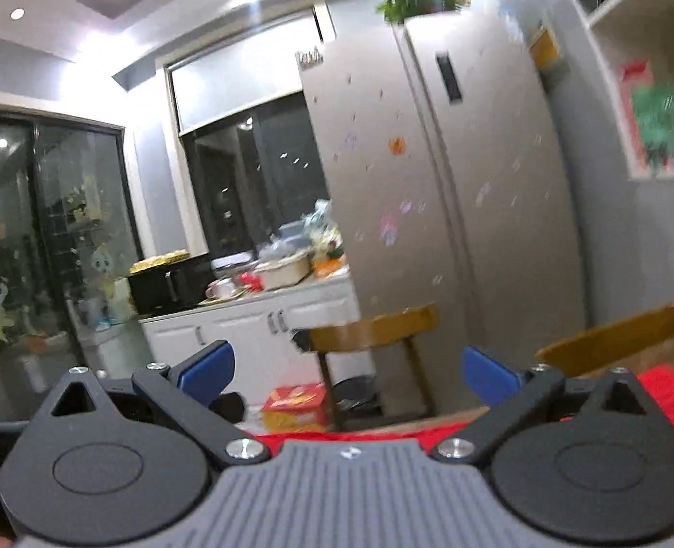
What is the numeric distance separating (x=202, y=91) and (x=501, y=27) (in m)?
1.907

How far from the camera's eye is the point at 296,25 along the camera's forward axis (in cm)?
194.8

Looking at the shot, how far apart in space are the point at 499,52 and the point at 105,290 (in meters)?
2.424

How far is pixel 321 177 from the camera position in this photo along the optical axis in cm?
213.7

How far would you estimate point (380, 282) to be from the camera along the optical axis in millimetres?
1356

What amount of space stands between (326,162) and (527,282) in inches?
35.25

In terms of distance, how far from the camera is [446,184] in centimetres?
125.7

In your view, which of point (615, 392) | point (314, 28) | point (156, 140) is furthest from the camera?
point (156, 140)

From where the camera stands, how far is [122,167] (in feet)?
7.176

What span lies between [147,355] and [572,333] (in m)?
2.409

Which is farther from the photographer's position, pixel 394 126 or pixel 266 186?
pixel 266 186

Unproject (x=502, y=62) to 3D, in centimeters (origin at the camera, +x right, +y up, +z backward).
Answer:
(63.8, 81.8, -112.5)

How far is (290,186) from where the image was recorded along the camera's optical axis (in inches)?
86.25

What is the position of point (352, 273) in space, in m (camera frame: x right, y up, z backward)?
(0.059, 0.001, -1.367)

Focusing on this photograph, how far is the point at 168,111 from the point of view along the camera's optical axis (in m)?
2.131

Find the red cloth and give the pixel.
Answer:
(666,396)

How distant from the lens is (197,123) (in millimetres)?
2170
